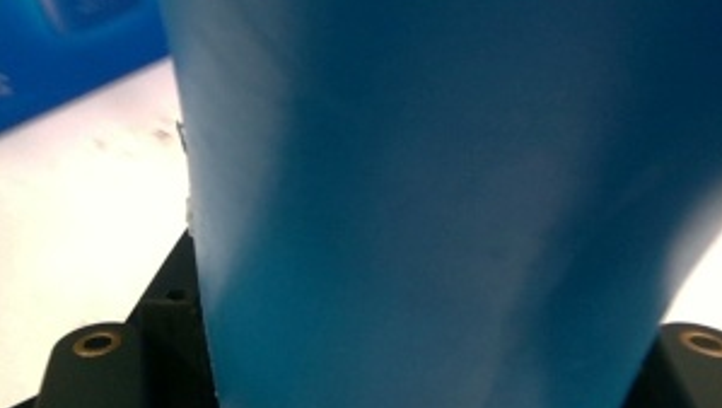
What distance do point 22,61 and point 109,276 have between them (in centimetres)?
17.0

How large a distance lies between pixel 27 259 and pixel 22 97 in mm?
130

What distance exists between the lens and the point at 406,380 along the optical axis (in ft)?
0.193

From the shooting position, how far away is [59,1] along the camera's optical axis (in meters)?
0.321

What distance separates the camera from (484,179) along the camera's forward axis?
4.5cm

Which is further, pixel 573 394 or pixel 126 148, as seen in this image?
pixel 126 148

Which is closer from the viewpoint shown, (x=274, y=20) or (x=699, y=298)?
(x=274, y=20)

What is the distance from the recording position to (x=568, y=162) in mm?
44

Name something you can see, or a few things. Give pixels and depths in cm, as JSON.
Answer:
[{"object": "blue bottle", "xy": [433, 220], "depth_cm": 4.8}]

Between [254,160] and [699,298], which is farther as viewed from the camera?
[699,298]

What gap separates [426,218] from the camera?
0.156 feet

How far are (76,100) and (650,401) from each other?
1.298ft

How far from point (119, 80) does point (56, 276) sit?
7.00 inches

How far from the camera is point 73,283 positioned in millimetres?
258

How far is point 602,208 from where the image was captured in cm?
4.7

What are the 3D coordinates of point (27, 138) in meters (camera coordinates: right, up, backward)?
(-0.227, 0.045, -0.339)

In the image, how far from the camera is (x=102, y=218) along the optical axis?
0.289 meters

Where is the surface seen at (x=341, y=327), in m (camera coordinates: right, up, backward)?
(-0.002, -0.013, -0.056)
